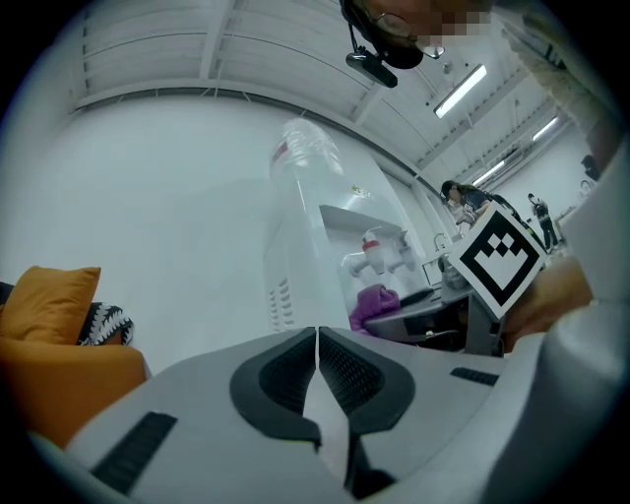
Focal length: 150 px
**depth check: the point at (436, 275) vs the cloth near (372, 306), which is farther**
The point at (436, 275).

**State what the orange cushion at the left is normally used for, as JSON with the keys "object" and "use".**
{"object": "orange cushion", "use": "resting or leaning against for comfort when sitting"}

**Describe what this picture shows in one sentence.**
A wide-angle view past dark gripper jaws shows a bright white room with a tall white appliance, orange seating on the left, a purple item near the middle, a black-and-white marker on the right, and several people.

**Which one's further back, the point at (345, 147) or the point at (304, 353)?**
The point at (345, 147).

